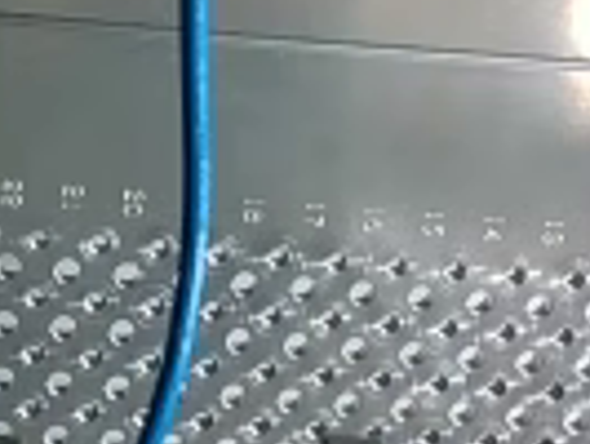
Q: What's the z-distance of point x=365, y=384 from the camera? Answer in cm. A rough figure will do. Return JSON.
A: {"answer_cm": 46}
Q: Given 89 cm, is point x=521, y=206 nearer the camera than that? Return JSON.
A: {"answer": true}
Q: the camera and point x=24, y=317 more than 19 cm apart? Return JSON.
A: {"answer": true}
Q: How far from the camera would you say point x=299, y=255 is? Answer in cm. A rough figure will do. Return JSON.
A: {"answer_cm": 45}
Q: Quick check: how far is point x=24, y=317 from point x=570, y=410? Answer in cm. A rough figure will do. Return JSON.
A: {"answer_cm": 19}
